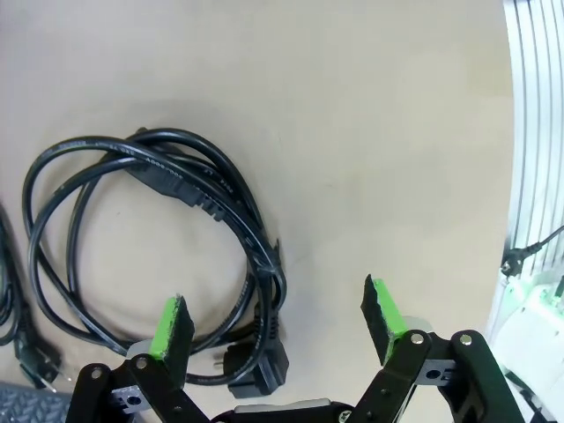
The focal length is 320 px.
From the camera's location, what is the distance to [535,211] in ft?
1.179

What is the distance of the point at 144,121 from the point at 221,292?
4.27 inches

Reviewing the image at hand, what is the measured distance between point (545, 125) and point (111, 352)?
21.58 inches

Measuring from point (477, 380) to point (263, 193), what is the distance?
5.22 inches

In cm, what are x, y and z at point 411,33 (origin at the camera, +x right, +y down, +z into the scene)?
(7.0, -10.1, 14.6)

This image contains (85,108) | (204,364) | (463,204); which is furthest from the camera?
(204,364)

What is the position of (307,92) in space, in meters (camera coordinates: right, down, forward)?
(0.012, -0.063, 0.154)

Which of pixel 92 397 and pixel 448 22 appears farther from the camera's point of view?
pixel 448 22

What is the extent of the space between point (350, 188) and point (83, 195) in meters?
0.150

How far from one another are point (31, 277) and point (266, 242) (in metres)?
0.146

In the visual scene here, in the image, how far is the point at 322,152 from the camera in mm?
165

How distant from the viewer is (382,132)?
16.4 cm

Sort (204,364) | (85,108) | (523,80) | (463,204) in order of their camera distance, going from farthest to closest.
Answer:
(523,80) → (204,364) → (463,204) → (85,108)

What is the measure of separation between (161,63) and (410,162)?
0.476 ft

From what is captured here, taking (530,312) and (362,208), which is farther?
(530,312)

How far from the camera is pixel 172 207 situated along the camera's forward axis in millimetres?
168

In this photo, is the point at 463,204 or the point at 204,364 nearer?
the point at 463,204

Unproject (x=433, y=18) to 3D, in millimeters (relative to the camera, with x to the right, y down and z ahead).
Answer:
(85, -113, 143)

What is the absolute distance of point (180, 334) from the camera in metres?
0.118

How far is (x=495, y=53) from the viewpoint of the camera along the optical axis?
0.152m

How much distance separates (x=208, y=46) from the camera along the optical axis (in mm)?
141

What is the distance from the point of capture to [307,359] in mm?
214

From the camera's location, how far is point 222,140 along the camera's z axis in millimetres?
158
